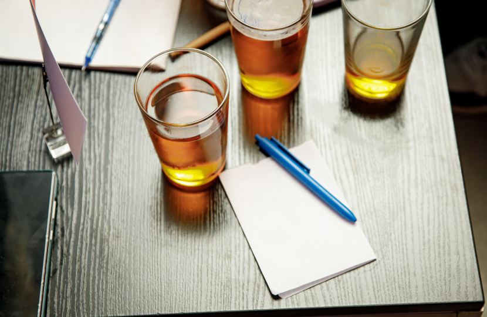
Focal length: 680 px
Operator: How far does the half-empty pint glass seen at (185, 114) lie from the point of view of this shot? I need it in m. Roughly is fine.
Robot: 0.65 m
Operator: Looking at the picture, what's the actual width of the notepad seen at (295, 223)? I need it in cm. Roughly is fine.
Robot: 10 cm
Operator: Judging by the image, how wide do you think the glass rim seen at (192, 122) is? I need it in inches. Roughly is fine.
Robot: 3 in
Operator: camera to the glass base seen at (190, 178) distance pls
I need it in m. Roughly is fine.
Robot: 0.67 m
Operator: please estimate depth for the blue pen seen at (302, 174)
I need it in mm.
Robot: 676 mm
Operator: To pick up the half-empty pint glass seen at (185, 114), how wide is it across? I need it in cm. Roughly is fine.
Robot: 8 cm
